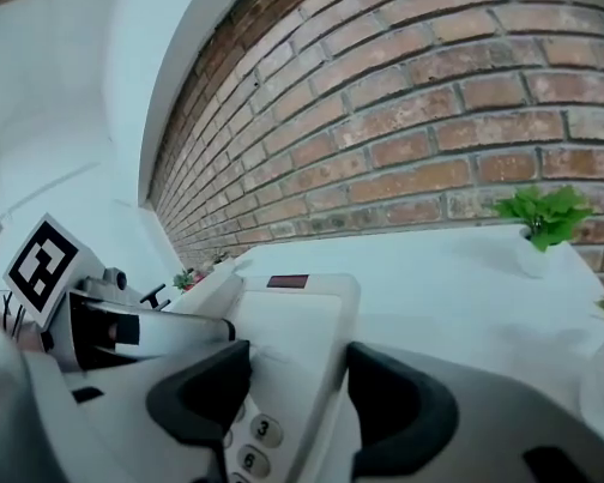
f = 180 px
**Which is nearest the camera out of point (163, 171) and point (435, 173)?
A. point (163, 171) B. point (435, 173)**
B

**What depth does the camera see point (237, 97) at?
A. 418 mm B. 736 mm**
A

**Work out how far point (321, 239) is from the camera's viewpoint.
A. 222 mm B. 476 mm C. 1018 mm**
B

